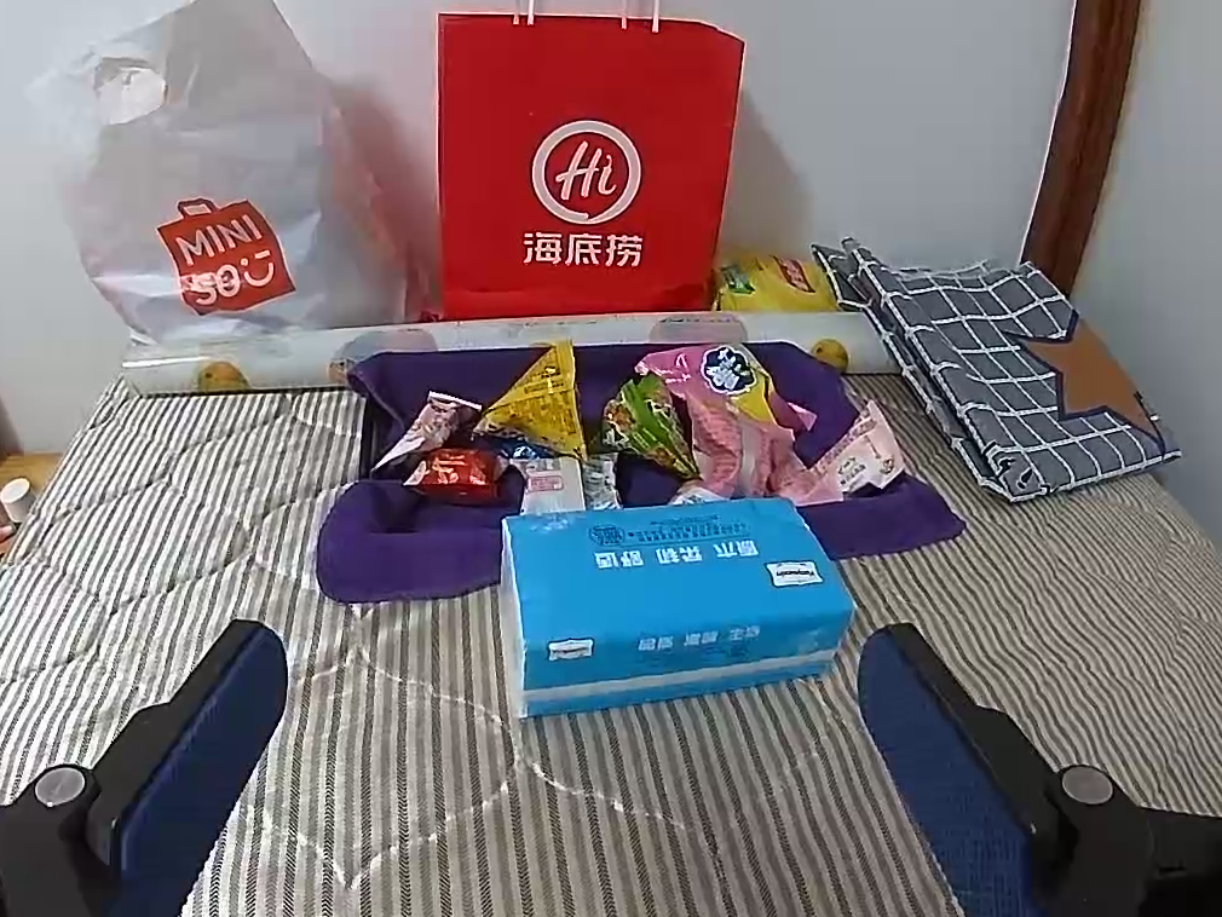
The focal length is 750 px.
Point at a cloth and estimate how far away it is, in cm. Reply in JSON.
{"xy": [387, 541], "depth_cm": 36.6}
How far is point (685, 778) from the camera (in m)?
0.299
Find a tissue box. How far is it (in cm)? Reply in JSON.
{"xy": [649, 600], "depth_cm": 31.4}
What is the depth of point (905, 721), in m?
0.091
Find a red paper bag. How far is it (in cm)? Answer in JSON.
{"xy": [582, 131], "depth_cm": 53.1}
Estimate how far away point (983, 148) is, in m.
0.684
